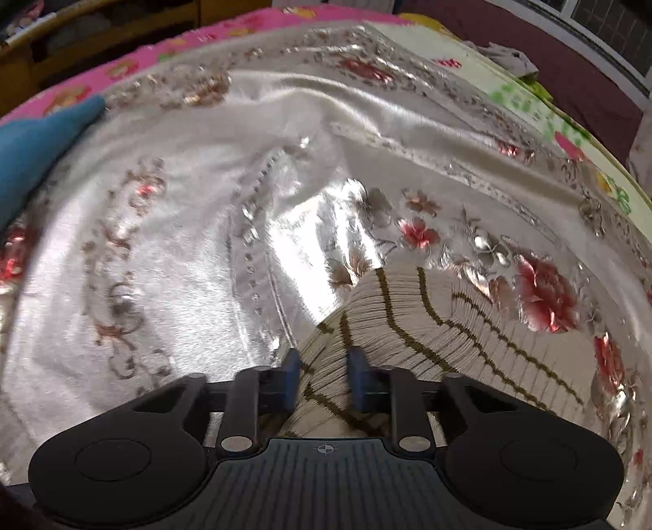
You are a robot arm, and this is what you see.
Along the camera's viewing axis, the point at x=486, y=178 is 32.2 cm out.
Along the camera's viewing axis, the point at x=160, y=329 is 17.4 cm out.
Along the camera's viewing axis, the point at x=564, y=144 is 49.2 cm out.
Along the camera's viewing axis, the point at x=124, y=357 is 16.2 cm out.
Along the camera's viewing axis, the point at x=177, y=394 is 7.6 cm out.
Along the camera's viewing axis, the point at x=431, y=192 is 28.5 cm out.
From where the picture was taken, the point at x=214, y=311 is about 18.8 cm away.
The 3D distance between the point at x=124, y=357 and the point at x=486, y=178 comes to 40.6 cm.
